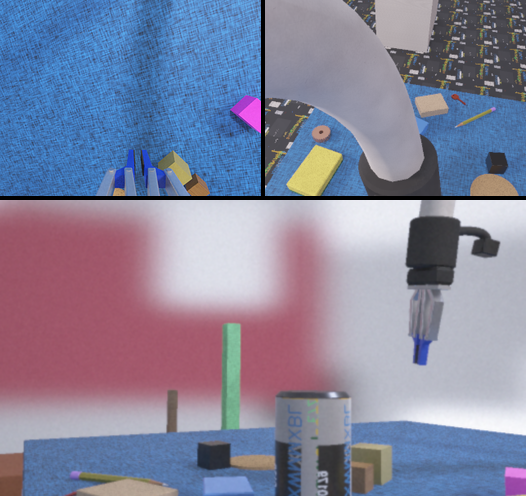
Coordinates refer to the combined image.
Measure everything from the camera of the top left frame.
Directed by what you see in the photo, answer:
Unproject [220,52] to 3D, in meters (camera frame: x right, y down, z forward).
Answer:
(0.161, -0.083, 0.282)

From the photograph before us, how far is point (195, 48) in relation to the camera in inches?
11.33

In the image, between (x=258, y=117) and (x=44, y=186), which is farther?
(x=44, y=186)

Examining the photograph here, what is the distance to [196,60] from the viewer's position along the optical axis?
11.47 inches

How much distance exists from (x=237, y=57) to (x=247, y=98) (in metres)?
0.07

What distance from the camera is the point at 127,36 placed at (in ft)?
1.00

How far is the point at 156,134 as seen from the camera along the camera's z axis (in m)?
0.33

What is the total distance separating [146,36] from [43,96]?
0.876 feet

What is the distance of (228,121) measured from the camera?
0.982 feet

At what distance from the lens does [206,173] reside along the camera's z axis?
324mm

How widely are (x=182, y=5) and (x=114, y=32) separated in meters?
0.13

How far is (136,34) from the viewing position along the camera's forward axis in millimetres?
303

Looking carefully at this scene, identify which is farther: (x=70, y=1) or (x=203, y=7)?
(x=70, y=1)

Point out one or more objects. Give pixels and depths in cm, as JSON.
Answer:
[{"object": "block", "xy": [249, 111], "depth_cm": 26.0}, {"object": "cube", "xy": [176, 166], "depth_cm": 28.7}]

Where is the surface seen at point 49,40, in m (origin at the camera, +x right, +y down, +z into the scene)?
(-0.174, -0.123, 0.337)

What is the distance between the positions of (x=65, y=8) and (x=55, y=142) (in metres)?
0.30

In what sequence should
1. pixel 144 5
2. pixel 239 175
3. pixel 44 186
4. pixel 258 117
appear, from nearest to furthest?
pixel 258 117, pixel 144 5, pixel 239 175, pixel 44 186

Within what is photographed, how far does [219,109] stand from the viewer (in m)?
0.30
